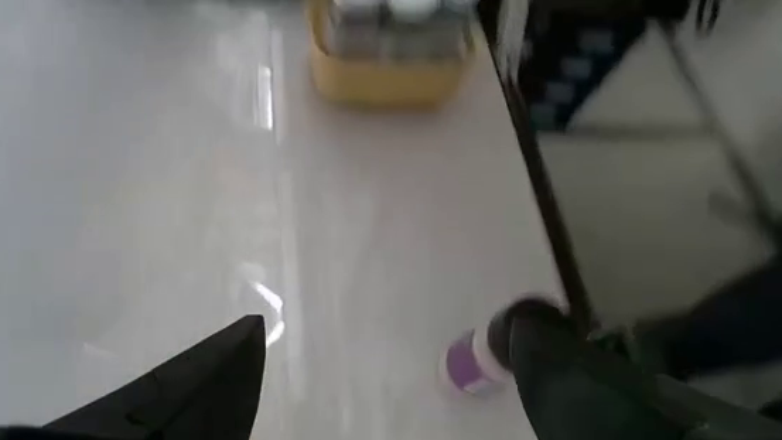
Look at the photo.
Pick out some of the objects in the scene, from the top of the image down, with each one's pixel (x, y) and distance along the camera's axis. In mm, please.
- yellow basket: [372, 84], 423 mm
- white and purple bottle: [470, 365], 305 mm

